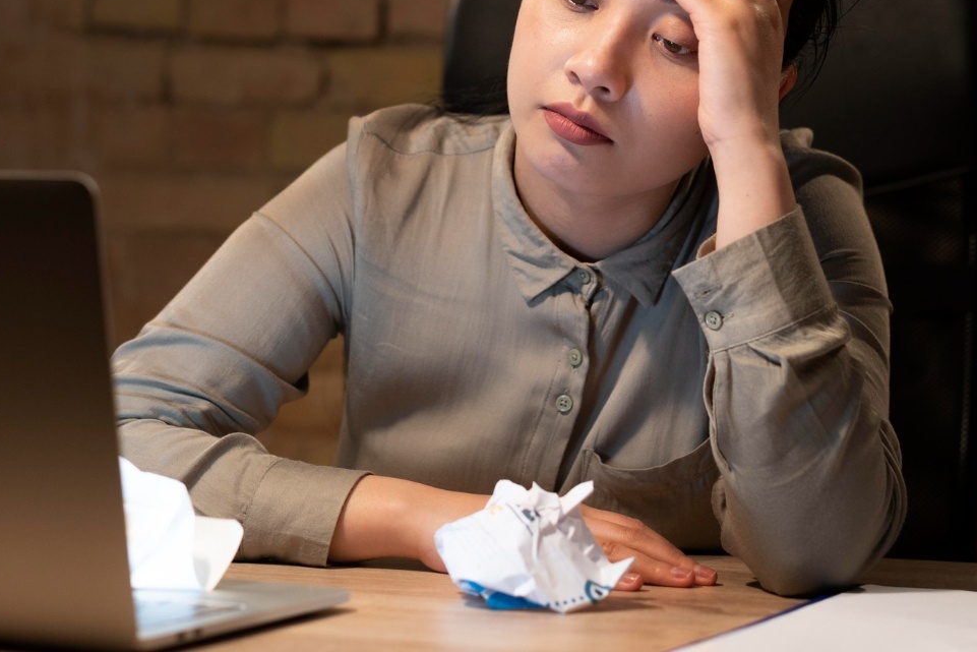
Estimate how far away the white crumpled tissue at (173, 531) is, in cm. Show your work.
Endpoints: (132, 463), (133, 588)
Physical span: about 6.6 cm
Apparent span = sqrt((133 - 132)^2 + (588 - 463)^2) = 125 px
Focal length: about 1510 px
Depth = focal length * physical span / apparent span = 1510 * 6.6 / 125 = 79.7 cm
